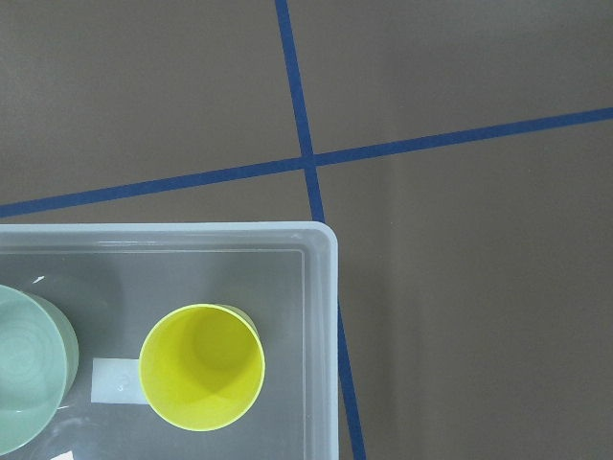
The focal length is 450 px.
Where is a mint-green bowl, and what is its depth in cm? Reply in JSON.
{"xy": [39, 347], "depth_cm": 34.8}
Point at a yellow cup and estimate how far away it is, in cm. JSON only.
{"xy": [201, 364], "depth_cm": 34.6}
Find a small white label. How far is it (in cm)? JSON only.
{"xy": [116, 383], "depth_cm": 35.1}
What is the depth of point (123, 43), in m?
0.365
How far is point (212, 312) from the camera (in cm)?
34.8
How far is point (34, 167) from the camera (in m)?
0.358
